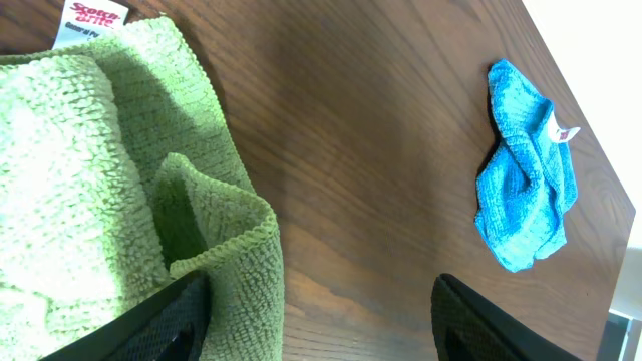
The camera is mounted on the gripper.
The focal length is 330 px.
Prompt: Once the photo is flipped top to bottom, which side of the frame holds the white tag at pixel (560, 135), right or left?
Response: Right

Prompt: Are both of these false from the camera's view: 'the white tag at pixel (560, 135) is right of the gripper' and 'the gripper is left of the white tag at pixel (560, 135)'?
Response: No

